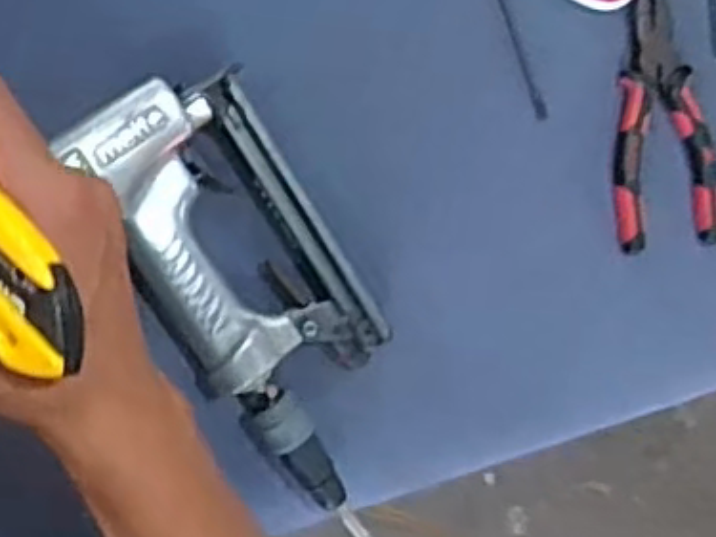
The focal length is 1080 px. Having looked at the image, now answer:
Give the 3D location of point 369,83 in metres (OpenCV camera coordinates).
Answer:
(0.005, -0.108, 0.633)

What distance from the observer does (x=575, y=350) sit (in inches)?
26.67

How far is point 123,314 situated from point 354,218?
291 mm

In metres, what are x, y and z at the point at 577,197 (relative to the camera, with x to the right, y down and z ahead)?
(0.128, -0.043, 0.667)

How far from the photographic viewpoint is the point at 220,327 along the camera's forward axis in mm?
580

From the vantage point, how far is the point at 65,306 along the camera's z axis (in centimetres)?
31.3

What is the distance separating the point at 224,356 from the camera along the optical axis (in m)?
0.582

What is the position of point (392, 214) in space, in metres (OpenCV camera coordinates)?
(0.019, -0.032, 0.641)

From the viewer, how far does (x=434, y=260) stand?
0.649 metres

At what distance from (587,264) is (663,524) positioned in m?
0.935

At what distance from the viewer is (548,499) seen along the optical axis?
145.9 cm

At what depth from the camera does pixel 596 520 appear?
4.846 feet

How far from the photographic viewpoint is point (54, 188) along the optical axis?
0.338m

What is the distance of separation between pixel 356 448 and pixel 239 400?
0.236 feet

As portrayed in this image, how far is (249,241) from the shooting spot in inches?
23.90
